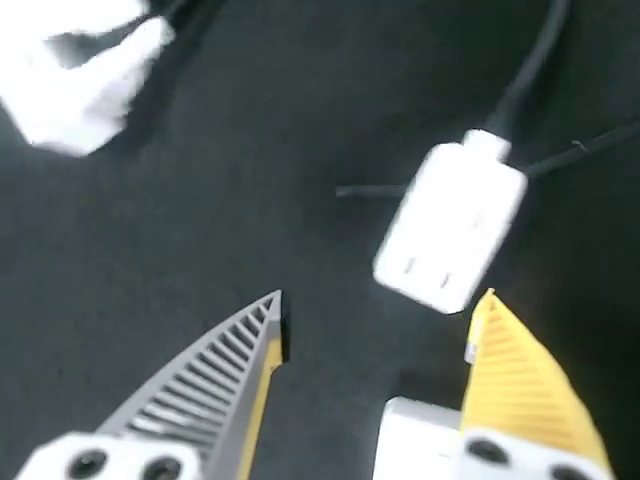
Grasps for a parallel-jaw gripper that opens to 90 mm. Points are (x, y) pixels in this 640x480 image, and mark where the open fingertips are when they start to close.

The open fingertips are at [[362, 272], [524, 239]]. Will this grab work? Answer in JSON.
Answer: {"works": true}

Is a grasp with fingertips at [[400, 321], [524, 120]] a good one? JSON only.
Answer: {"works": true}

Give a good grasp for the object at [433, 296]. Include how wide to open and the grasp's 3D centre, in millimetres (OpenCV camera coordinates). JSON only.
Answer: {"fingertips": [[378, 184], [519, 248]], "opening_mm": 51, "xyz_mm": [47, -6, 156]}

